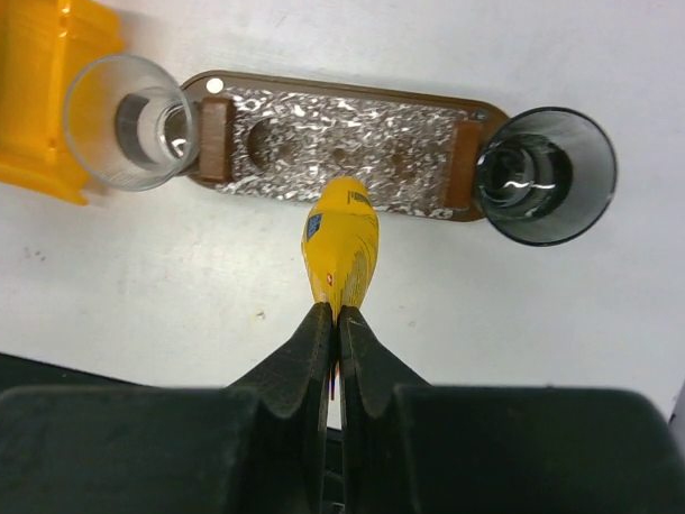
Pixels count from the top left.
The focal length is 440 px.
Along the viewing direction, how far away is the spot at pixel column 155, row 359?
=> 458 millimeters.
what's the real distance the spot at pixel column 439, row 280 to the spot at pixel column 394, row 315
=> 55 millimeters.
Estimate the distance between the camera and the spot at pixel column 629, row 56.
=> 367 millimeters.
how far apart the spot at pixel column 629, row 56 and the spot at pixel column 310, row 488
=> 434 millimeters.
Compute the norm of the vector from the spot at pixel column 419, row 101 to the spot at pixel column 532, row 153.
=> 99 millimeters.
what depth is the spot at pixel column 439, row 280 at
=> 418 millimeters.
